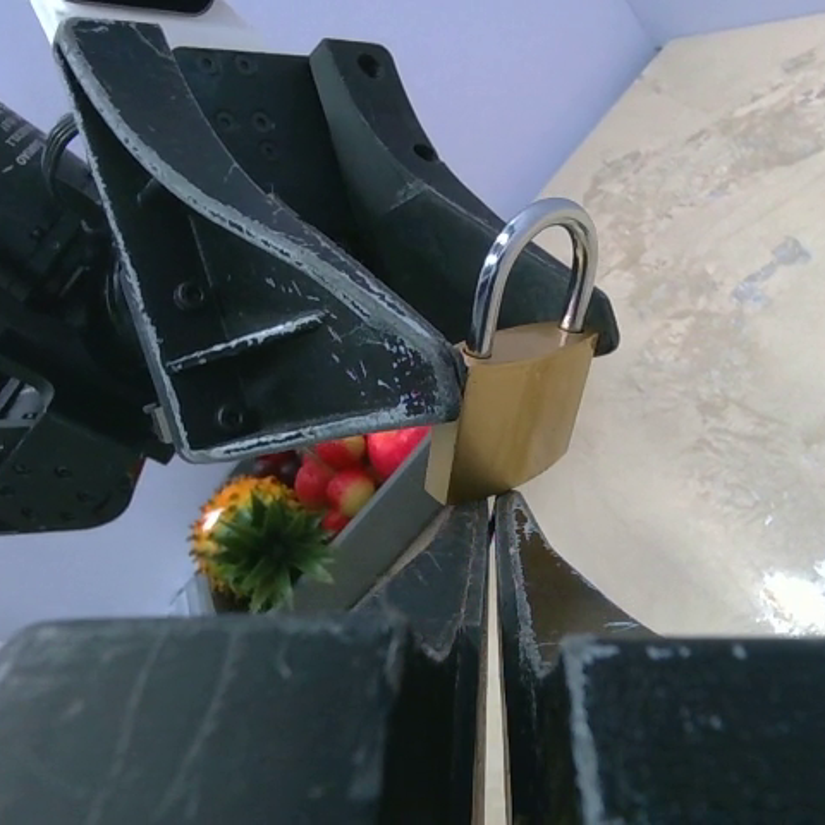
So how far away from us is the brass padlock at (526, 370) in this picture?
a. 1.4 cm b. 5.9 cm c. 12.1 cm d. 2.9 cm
c
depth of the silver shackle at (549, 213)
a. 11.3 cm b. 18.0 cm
a
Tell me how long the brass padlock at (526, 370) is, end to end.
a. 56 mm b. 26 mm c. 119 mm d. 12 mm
a
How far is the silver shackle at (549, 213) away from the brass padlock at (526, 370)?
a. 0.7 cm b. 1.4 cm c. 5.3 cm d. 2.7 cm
d
